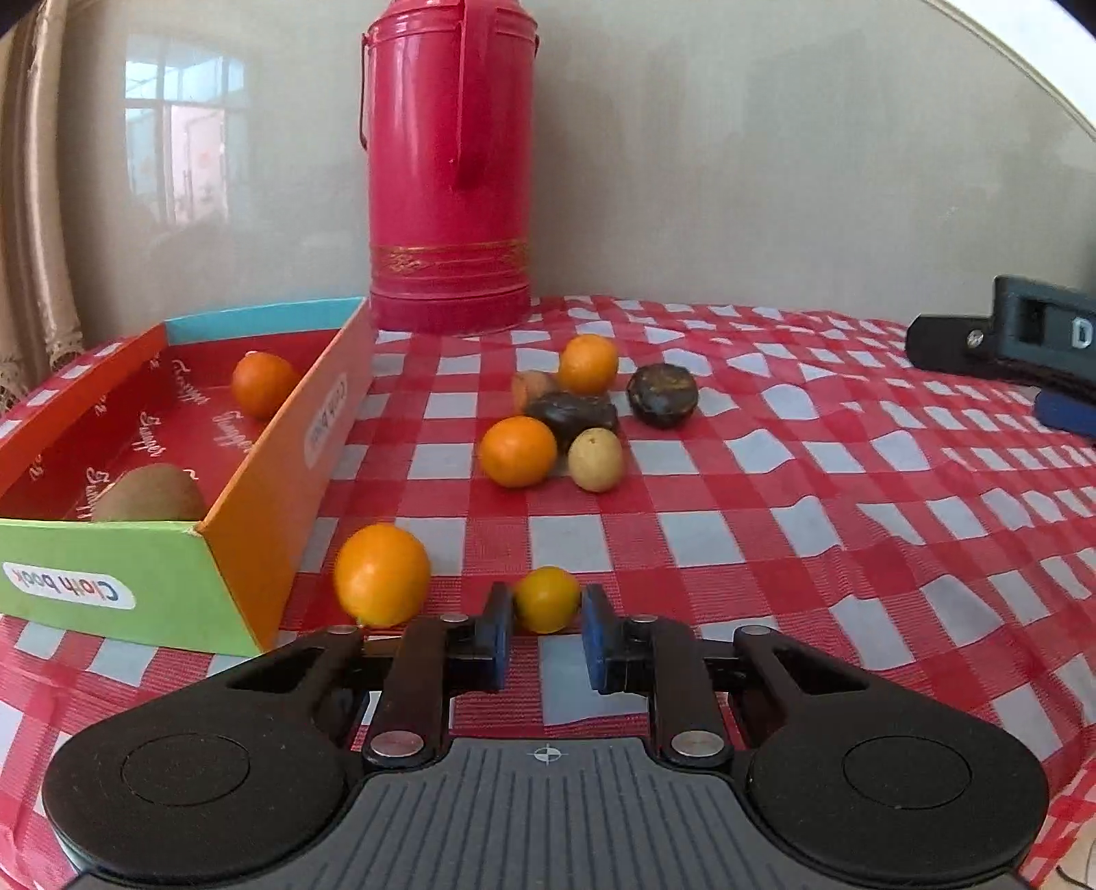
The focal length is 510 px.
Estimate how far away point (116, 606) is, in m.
0.122
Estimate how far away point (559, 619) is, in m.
0.146
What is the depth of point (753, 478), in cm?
24.6
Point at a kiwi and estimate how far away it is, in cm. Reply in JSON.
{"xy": [149, 493], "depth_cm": 14.8}
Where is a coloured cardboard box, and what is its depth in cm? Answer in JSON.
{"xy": [275, 493], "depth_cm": 15.8}
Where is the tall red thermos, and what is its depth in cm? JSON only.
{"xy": [449, 165], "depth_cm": 33.1}
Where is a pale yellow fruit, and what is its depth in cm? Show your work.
Location: (596, 459)
Edges: (595, 428), (595, 493)
Apparent size = 493 - 428 = 65 px
Actual size ~ 2.8 cm
Distance from the camera = focal length * actual size / apparent size = 510 * 2.8 / 65 = 22.0 cm
